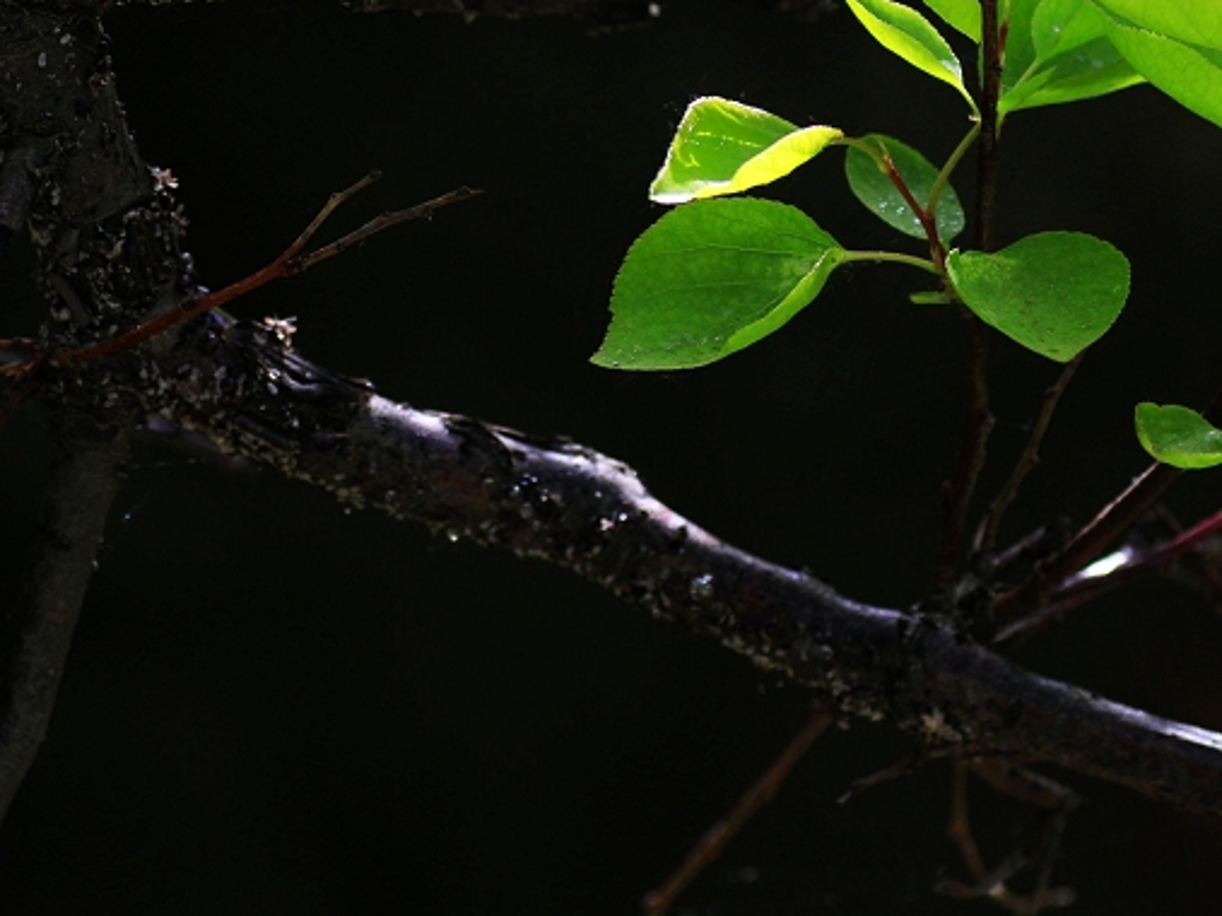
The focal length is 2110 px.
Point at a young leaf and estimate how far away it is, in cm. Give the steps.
Position in the image: (714, 283)
Opposite edges: (591, 357), (823, 230)
Apparent size = √((823 − 591)² + (357 − 230)²) = 264 px
True size ≈ 3.8 cm
Depth = focal length × true size ÷ apparent size = 2110 × 3.8 ÷ 264 = 30.4 cm
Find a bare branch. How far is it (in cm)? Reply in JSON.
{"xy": [823, 625], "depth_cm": 35.0}
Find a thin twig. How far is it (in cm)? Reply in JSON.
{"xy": [989, 208], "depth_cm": 32.0}
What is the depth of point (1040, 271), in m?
0.293
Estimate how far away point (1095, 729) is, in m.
0.341
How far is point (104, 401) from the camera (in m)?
0.329
